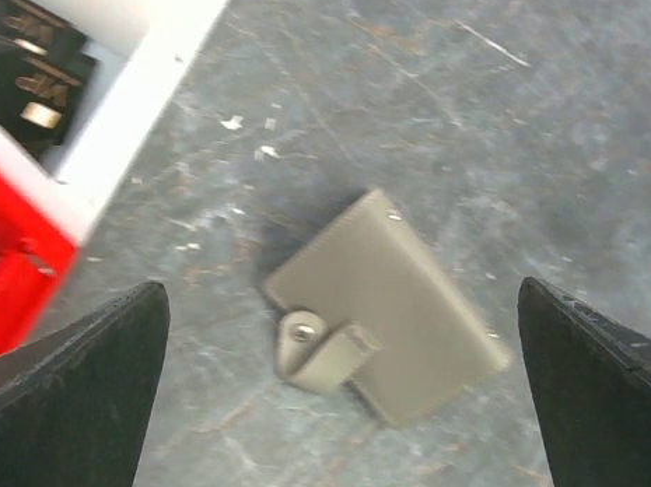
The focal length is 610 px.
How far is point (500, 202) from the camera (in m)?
0.410
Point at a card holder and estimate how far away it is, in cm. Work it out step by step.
Location: (382, 329)
Edges: (304, 248), (432, 411)
Apparent size = sqrt((432 - 304)**2 + (411 - 248)**2) = 207 px
Real size ~ 10.2 cm
Distance from the camera = focal length * real size / apparent size = 610 * 10.2 / 207 = 30.1 cm
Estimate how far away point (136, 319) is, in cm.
12.5
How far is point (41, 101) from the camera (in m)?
0.274
